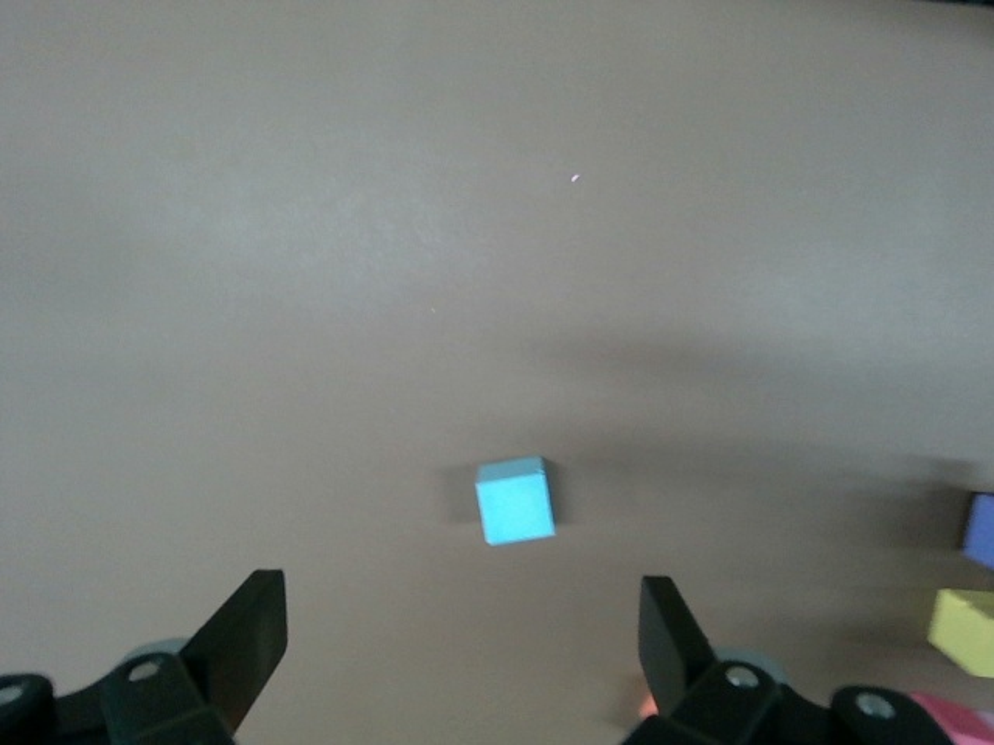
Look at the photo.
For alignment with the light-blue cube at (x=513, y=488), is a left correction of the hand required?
No.
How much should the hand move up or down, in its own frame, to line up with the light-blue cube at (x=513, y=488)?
7.0 centimetres down.
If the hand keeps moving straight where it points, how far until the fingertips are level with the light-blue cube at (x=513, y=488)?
37.7 centimetres.
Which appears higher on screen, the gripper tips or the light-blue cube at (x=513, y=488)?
The light-blue cube at (x=513, y=488).
